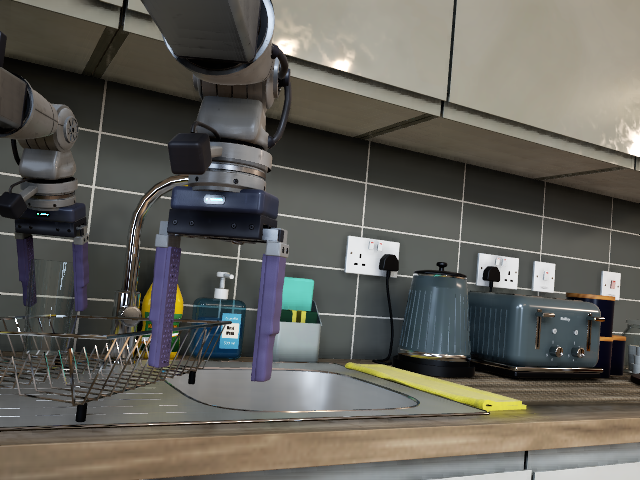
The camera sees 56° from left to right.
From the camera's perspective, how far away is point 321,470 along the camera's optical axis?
2.398 feet

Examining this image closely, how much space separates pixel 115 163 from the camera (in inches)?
46.04

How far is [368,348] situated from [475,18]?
2.520 feet

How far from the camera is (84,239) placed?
0.812 metres

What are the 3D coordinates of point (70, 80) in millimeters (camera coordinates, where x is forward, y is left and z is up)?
(1133, 470, 300)

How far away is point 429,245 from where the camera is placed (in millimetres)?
1538

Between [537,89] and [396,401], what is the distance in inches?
29.14

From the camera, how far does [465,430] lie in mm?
802

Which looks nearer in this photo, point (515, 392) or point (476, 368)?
point (515, 392)

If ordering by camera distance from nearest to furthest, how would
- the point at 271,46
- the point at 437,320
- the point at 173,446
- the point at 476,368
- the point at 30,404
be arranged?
the point at 271,46 → the point at 173,446 → the point at 30,404 → the point at 437,320 → the point at 476,368

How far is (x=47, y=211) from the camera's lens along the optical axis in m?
0.790

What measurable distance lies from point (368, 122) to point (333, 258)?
0.322 m

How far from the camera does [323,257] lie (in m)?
1.388

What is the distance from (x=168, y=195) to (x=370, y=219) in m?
0.490

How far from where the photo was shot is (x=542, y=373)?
1.335 metres

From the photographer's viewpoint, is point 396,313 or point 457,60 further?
point 396,313

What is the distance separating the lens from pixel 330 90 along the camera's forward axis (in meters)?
1.107

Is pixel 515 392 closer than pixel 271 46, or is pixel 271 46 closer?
pixel 271 46

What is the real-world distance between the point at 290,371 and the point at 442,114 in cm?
58.2

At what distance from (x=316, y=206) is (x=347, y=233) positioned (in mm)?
103

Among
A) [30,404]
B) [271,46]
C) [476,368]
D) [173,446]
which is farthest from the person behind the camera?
[476,368]

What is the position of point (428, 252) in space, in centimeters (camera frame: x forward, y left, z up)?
(153.6, -27.7, -3.2)

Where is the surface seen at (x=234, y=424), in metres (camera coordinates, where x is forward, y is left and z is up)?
(0.693, 0.098, -0.213)
